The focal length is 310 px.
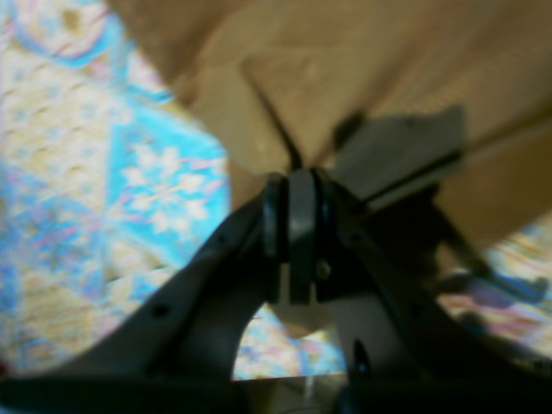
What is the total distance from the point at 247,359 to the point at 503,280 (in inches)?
7.04

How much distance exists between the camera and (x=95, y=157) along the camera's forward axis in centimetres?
22.2

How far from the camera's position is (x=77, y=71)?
202 millimetres

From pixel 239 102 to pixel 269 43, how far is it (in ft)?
0.10

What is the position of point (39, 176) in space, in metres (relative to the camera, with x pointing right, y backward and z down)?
(-0.178, -0.249, -0.023)

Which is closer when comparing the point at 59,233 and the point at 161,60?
the point at 161,60

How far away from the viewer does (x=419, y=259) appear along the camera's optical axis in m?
0.15

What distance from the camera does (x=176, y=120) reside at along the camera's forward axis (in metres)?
0.19

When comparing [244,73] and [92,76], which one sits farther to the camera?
[92,76]

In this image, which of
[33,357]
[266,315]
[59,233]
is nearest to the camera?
[266,315]

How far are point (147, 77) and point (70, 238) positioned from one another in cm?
15.4

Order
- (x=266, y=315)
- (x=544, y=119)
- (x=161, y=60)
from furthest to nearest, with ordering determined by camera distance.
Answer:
(x=266, y=315)
(x=161, y=60)
(x=544, y=119)

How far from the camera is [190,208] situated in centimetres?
20.7

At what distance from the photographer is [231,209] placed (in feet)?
0.64

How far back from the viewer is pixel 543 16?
10.9cm

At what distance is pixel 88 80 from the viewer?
0.20 meters

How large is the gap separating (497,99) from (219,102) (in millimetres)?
127

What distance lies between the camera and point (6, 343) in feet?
1.20

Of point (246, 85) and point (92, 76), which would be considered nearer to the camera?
point (246, 85)

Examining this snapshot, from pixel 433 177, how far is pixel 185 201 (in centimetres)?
14.7

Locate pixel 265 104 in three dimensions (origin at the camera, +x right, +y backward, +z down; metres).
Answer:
(-0.005, -0.151, -0.049)

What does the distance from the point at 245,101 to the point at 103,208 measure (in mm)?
147

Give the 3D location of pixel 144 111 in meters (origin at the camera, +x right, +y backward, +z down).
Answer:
(-0.079, -0.195, -0.058)
